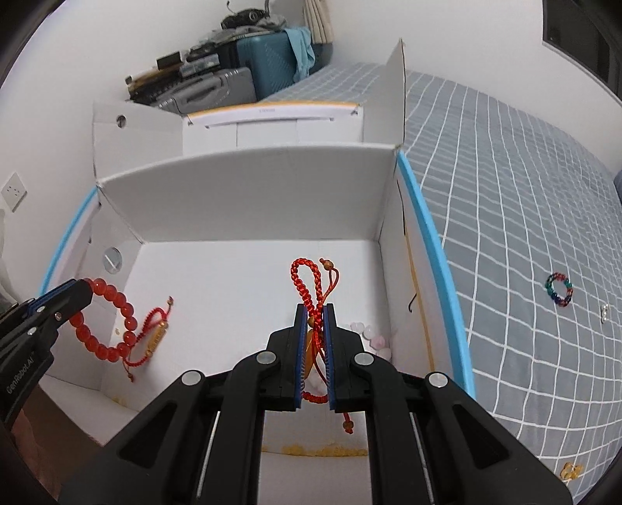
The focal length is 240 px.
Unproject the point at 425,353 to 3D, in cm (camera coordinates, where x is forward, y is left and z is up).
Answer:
(11.7, -6.1, -5.7)

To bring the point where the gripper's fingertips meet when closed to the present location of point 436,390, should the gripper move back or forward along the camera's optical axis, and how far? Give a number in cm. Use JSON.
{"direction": "back", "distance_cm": 7.2}

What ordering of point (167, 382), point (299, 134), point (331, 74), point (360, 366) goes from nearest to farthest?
point (360, 366)
point (167, 382)
point (299, 134)
point (331, 74)

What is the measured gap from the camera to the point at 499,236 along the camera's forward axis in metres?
0.27

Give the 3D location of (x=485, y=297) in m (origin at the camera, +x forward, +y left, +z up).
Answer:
(0.212, -0.185, -0.049)

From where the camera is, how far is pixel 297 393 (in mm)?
63

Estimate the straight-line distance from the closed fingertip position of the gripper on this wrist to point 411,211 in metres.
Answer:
0.09

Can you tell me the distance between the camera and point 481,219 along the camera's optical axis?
0.29 meters

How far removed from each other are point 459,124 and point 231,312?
0.74m

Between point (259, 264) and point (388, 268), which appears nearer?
point (388, 268)

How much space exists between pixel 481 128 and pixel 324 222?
26.42 inches

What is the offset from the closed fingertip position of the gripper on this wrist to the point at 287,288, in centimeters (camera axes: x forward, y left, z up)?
(10.7, 3.1, 0.1)

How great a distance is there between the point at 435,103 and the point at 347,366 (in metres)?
0.85

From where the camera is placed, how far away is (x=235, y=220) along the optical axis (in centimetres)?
24.6

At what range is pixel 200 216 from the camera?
0.787 ft

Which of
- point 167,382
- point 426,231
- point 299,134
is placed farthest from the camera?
point 299,134

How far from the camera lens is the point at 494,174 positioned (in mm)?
379

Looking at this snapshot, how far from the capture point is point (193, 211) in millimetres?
235

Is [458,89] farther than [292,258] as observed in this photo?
Yes

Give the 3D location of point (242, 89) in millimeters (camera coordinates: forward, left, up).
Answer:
(635, 249, 546)

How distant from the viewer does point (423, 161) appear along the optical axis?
395mm

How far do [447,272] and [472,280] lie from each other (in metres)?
0.16

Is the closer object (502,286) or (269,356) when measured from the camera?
(269,356)

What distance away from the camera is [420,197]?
14.0 centimetres

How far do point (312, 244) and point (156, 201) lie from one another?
18.6cm

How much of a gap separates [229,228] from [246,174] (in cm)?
8.2

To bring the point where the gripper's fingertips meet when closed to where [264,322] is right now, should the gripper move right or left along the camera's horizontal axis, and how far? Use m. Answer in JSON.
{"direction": "left", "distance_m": 0.051}
